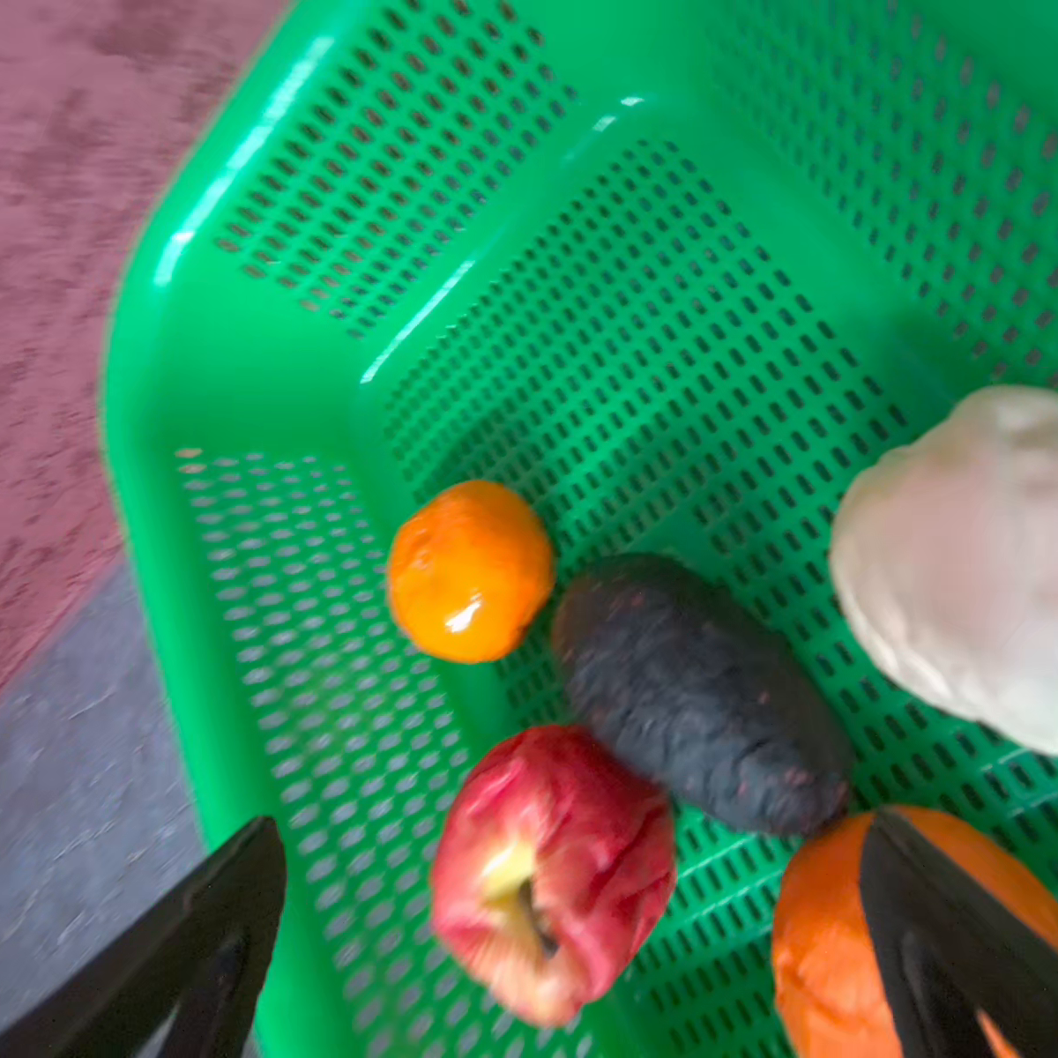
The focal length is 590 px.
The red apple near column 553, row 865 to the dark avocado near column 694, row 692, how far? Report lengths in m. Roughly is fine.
~0.05 m
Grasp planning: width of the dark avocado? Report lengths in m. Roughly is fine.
Maybe 0.05 m.
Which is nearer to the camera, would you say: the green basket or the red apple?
The red apple is nearer.
